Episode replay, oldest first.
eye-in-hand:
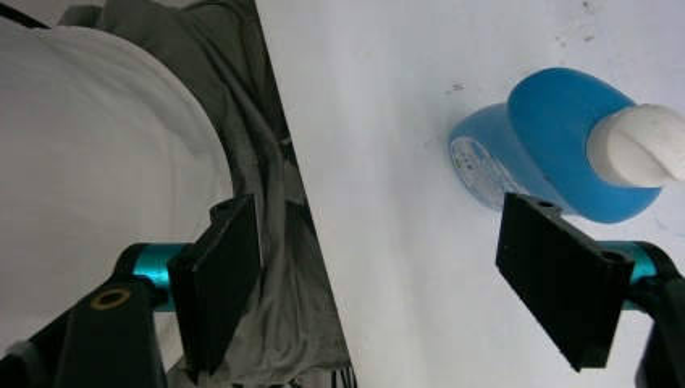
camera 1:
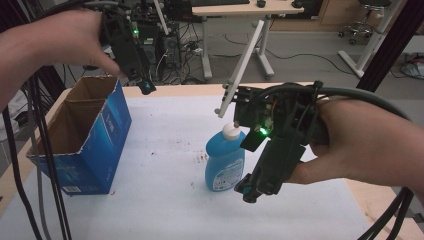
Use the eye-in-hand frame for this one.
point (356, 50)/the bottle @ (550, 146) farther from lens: point (356, 50)
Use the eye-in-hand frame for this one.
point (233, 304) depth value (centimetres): 8
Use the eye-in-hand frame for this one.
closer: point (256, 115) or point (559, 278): point (559, 278)
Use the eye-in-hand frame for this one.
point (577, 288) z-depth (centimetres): 7
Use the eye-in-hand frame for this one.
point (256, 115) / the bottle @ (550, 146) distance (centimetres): 29
